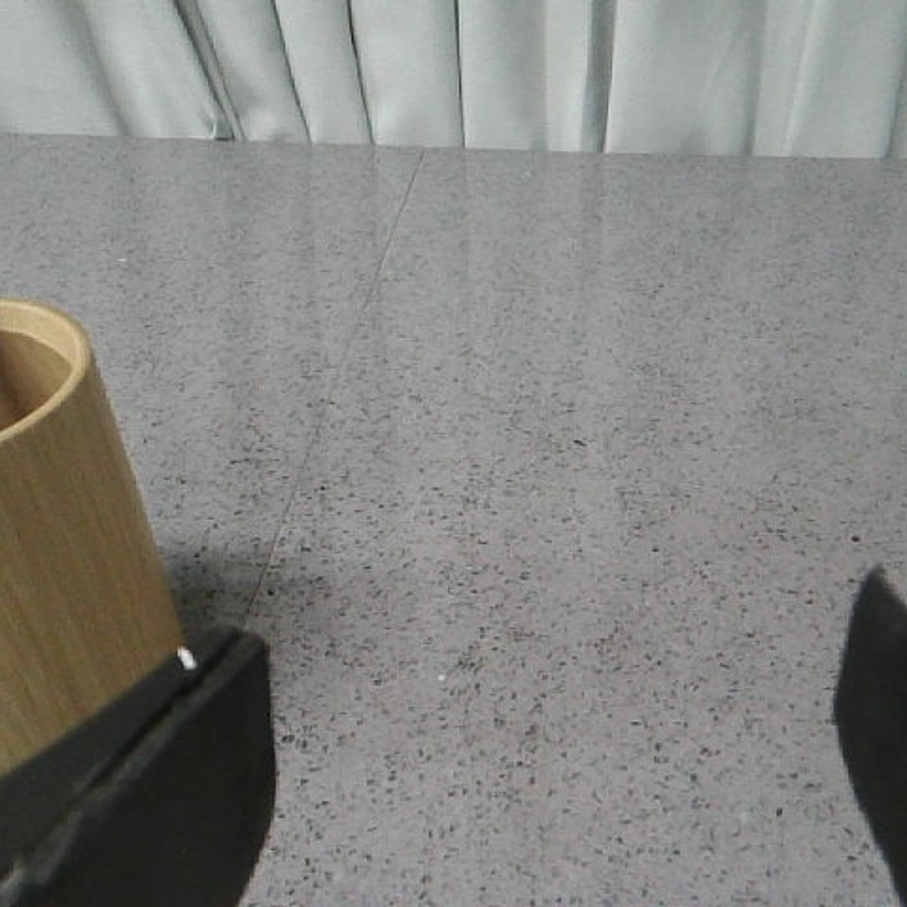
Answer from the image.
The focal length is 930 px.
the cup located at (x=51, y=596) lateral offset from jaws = left 5 inches
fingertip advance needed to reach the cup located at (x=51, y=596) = 5 inches
